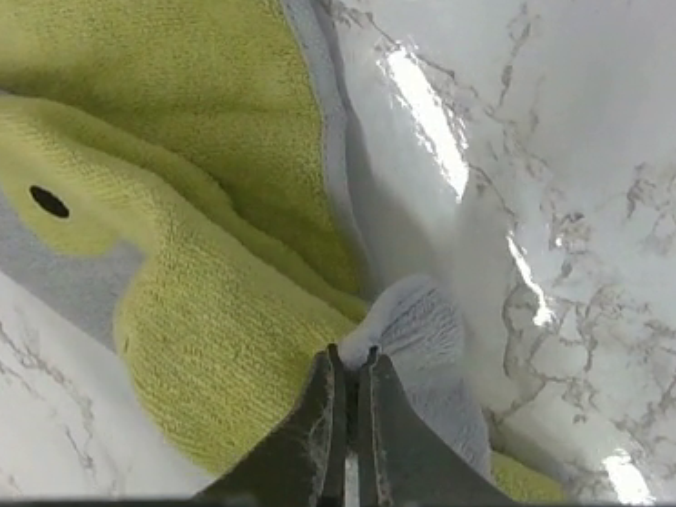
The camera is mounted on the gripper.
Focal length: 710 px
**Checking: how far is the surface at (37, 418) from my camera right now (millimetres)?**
324

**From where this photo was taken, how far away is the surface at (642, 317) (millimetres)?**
194

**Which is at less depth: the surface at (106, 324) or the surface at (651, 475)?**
surface at (651, 475)

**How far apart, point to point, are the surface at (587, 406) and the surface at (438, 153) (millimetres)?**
91

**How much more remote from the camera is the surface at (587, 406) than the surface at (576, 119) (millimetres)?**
37

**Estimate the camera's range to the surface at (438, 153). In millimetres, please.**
195

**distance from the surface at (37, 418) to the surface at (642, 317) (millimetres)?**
263

